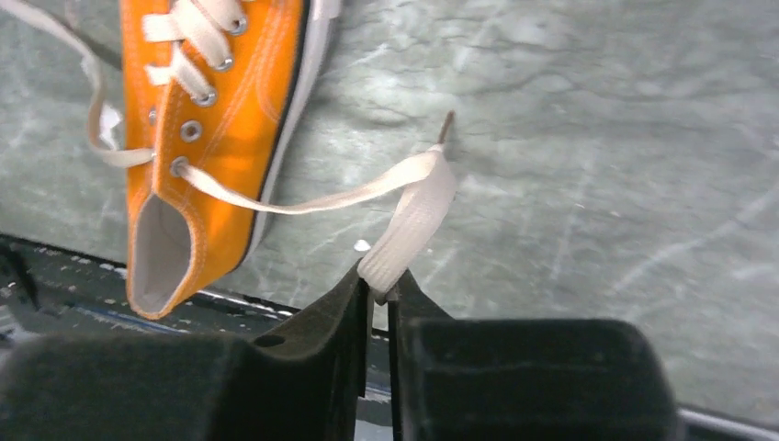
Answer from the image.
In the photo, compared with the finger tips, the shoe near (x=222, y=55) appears higher.
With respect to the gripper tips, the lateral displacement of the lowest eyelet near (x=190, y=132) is 84 millimeters to the left.
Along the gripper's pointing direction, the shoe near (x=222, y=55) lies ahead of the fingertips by 69 millimeters.
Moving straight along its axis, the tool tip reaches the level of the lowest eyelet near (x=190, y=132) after 58 millimeters.
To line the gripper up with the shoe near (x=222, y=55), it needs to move 64 millimeters to the left.
